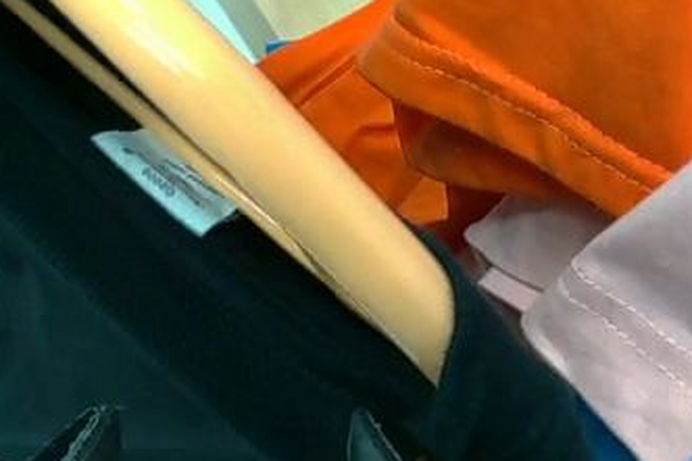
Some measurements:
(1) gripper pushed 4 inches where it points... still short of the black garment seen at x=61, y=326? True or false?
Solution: True
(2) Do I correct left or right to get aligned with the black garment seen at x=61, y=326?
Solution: Going by the photo, left.
